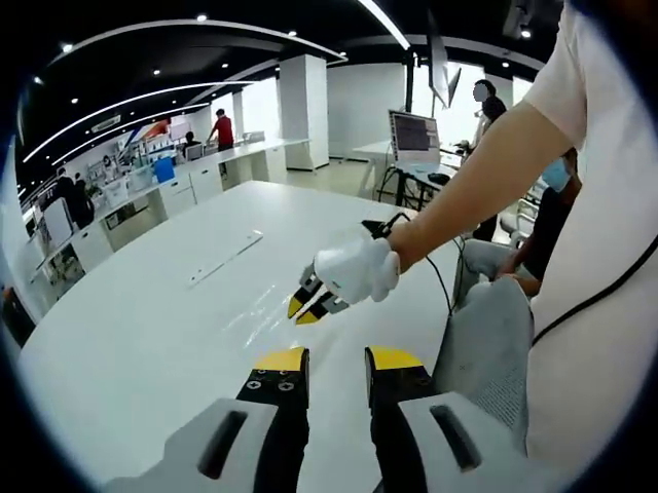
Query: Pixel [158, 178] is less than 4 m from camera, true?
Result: Yes
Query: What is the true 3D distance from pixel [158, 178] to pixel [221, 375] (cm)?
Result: Looks like 247.0 cm.
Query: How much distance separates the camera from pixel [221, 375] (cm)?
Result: Roughly 29.5 cm from the viewpoint.
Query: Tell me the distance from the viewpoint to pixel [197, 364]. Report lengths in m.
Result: Around 0.304 m.
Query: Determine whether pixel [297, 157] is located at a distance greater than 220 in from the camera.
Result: No
